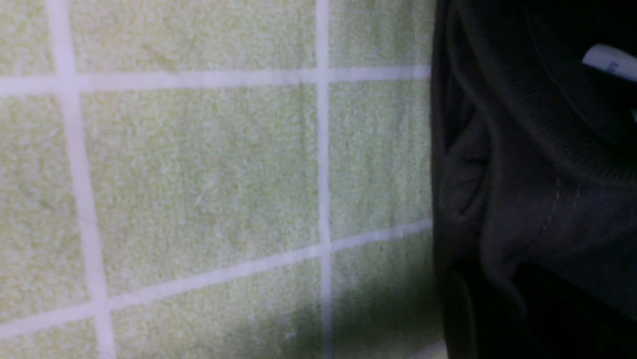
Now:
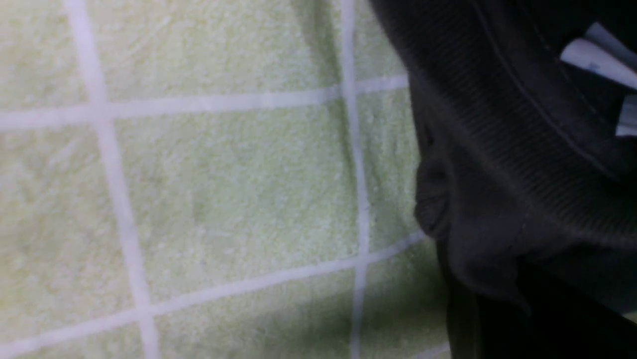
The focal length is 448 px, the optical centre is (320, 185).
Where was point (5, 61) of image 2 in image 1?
out of view
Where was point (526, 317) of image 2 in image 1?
on the gripper
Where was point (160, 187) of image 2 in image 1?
moved
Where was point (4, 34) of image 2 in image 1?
out of view
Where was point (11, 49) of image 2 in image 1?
out of view
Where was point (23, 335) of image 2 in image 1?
out of view
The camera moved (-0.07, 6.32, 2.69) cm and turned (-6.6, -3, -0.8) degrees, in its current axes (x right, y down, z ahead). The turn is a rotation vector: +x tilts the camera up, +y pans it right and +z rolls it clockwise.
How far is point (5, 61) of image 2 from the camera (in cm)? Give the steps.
In image 1: out of view, so can't triangulate
Estimated depth ~ 6.6 cm
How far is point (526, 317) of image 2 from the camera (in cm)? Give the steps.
In image 1: it moves with the camera, so can't triangulate
Estimated depth ~ 9.4 cm
